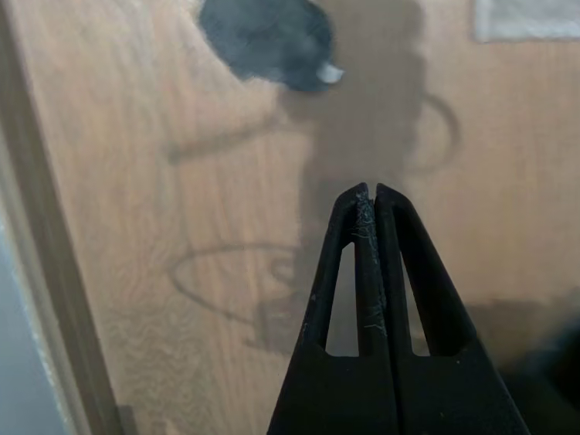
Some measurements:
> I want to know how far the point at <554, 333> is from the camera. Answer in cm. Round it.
56cm
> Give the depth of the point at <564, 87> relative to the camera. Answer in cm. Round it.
45cm
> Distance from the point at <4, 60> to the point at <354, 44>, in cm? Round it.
30cm
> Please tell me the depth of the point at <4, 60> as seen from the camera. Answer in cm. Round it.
44cm
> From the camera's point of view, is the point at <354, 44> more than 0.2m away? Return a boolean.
true
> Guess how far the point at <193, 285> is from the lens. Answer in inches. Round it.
22in
